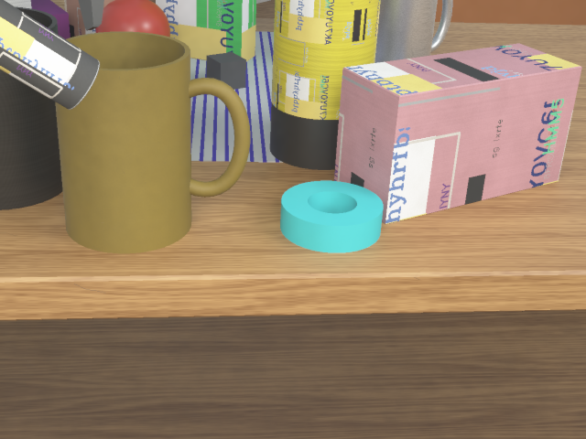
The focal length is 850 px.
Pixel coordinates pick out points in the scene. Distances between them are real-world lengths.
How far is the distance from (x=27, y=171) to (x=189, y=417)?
106.9 centimetres

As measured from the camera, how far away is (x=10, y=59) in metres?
0.29

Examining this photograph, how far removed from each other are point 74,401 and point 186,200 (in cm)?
114.8

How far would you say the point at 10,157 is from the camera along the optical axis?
1.791 feet

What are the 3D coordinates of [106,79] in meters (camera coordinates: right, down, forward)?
(-0.102, -0.077, 0.467)

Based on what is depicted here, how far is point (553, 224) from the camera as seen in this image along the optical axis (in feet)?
1.90

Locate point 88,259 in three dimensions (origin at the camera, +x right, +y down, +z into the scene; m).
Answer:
(-0.122, 0.024, 0.510)

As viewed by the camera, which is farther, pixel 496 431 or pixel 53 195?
pixel 496 431

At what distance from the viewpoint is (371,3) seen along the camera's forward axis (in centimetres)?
59.7

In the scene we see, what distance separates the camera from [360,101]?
1.847 feet

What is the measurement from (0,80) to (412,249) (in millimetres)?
275

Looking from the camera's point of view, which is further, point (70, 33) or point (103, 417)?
point (103, 417)

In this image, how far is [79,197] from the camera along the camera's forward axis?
50.8cm

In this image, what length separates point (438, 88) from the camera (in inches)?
21.35

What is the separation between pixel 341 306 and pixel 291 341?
4.174ft

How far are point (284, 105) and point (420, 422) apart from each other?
42.19 inches

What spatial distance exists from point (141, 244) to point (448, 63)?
0.25 m

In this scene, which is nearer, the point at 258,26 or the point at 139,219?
the point at 139,219

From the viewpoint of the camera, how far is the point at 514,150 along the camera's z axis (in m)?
0.60

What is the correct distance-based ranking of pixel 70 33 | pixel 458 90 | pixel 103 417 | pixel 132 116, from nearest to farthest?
pixel 132 116 < pixel 458 90 < pixel 70 33 < pixel 103 417

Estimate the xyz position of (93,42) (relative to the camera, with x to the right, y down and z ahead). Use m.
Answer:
(-0.123, -0.109, 0.528)

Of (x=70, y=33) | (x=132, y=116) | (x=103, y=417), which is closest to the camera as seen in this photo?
(x=132, y=116)

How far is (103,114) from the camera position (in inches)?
18.76
